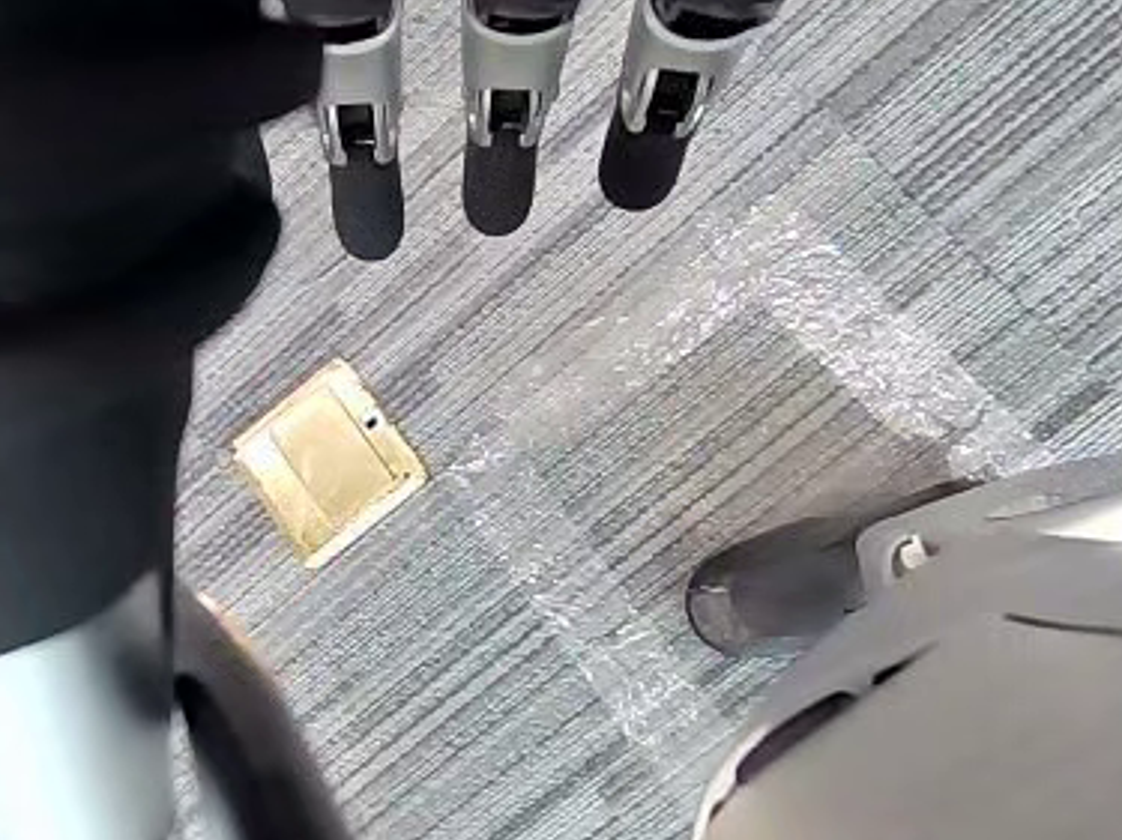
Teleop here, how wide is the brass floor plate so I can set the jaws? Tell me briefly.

Close to 10.4 cm.

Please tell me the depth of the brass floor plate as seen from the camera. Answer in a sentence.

I'd estimate 61.3 cm.

